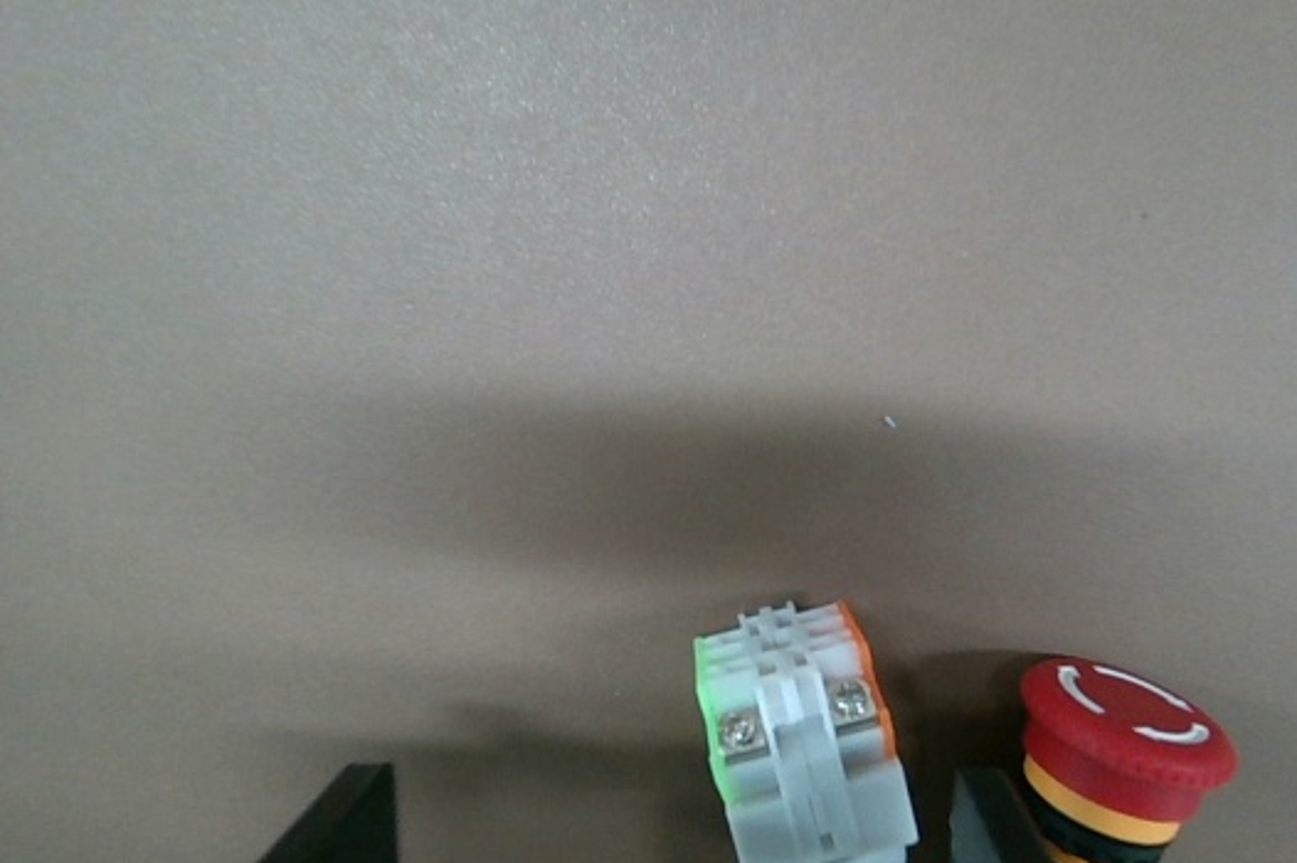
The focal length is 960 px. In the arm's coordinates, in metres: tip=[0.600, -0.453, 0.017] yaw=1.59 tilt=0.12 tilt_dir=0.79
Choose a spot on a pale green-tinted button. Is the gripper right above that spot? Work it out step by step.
Pale green-tinted button: at (800, 775)
Going straight down, the gripper lands at: (675, 718)
Offset right in the picture ≈ 0.021 m
Offset up in the picture ≈ 0.004 m
Picture right, in the arm's axes = (cos(yaw), sin(yaw)) = (cos(1.59), sin(1.59)) = (-0.019, 1.000)
Picture up, in the arm's axes = (-sin(yaw), cos(yaw)) = (-1.000, -0.019)
Move = offset right × picture right + offset up × picture up = 0.021 × (-0.019, 1.000) + 0.004 × (-1.000, -0.019) = (-0.004, 0.021) m
Goal = tip + move = (0.600, -0.453) + (-0.004, 0.021) = (0.596, -0.432) m
Length of the move = √((-0.004)² + 0.021²) = 0.021 m
Lined up (within 0.02 m)? 0.021 ≥ 0.02, so no
